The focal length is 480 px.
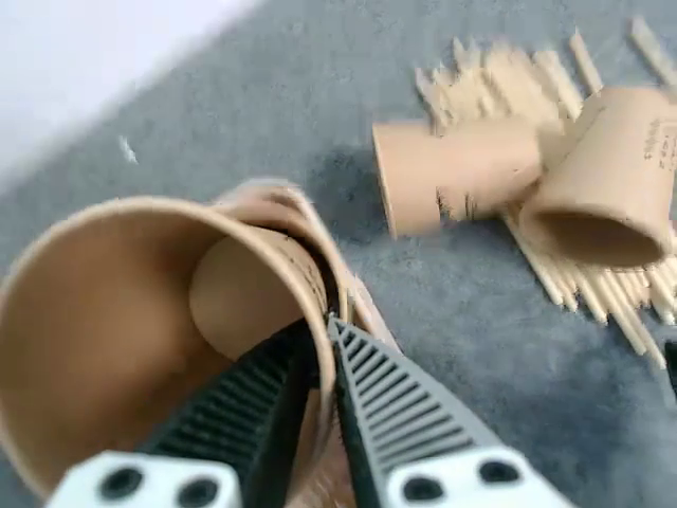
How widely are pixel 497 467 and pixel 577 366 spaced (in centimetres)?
24.5

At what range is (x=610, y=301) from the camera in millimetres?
286

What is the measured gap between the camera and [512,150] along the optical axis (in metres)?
0.25

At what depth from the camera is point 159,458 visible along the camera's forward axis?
0.08 metres

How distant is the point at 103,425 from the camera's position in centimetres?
13.7

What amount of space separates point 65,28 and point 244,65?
0.422 feet

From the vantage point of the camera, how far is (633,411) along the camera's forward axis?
27.9 cm

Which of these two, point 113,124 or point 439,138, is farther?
point 113,124

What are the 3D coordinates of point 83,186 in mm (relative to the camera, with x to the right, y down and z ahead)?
(-197, -51, 370)

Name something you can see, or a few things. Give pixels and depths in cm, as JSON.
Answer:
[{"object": "brown paper cup", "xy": [128, 307], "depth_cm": 15.5}]

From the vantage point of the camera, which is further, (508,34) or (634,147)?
(508,34)

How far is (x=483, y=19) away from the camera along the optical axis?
35.1cm

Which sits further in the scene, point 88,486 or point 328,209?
point 328,209

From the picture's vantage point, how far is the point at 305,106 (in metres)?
0.36

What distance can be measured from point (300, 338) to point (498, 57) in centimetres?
29.6

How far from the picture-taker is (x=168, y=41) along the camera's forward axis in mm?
395

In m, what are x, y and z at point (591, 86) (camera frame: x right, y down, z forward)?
(0.172, -0.113, 0.325)
